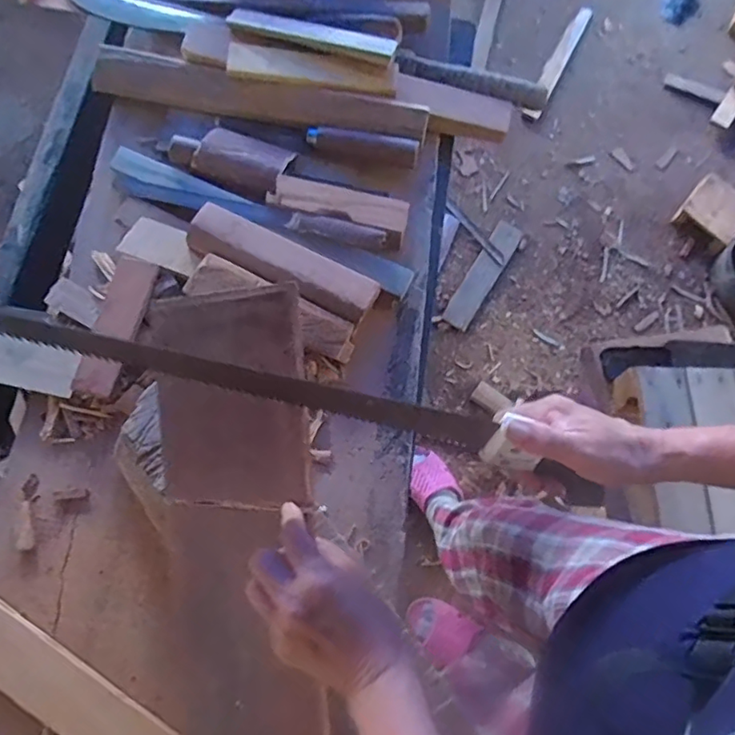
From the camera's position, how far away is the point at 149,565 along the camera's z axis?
570mm

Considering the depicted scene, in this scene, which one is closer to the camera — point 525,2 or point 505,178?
point 505,178

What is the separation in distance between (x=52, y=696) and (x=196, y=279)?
418 mm

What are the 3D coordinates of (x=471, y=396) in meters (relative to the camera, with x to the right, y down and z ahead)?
(0.241, 0.067, 1.326)

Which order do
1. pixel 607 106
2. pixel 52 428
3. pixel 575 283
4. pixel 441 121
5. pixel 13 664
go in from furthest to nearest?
pixel 607 106
pixel 575 283
pixel 441 121
pixel 52 428
pixel 13 664

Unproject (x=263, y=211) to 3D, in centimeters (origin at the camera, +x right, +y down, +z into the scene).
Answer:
(-11.9, -17.8, 66.0)

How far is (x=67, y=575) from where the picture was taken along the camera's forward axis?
1.863ft

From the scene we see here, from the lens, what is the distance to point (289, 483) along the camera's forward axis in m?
0.452

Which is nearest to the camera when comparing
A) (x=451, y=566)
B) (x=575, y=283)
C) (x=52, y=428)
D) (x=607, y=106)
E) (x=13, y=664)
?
(x=13, y=664)

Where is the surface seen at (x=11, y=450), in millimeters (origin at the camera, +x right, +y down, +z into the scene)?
(-371, 86, 600)

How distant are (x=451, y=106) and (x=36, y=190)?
0.526 m

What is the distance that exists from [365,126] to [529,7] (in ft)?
4.624

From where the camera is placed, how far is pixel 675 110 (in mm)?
1631

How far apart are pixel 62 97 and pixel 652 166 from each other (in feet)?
4.685

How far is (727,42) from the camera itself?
1.687 metres

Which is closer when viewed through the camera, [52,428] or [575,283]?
[52,428]

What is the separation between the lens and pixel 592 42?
1.730m

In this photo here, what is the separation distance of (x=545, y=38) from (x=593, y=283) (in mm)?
810

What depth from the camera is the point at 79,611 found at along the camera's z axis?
55.4cm

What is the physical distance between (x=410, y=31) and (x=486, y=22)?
1.171 m

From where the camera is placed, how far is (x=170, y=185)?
2.223 feet

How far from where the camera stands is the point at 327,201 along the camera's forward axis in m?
0.654
